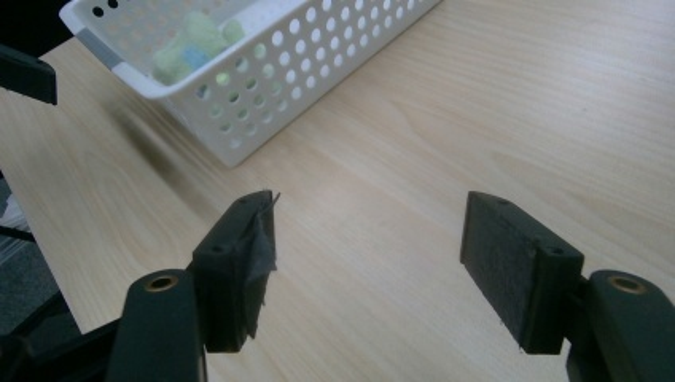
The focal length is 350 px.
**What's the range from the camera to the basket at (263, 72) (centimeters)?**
23.0

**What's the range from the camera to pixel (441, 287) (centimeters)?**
18.4

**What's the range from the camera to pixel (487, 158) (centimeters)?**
22.2

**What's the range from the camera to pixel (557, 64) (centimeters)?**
25.5

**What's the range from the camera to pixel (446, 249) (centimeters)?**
19.5

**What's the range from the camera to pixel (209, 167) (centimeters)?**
26.8

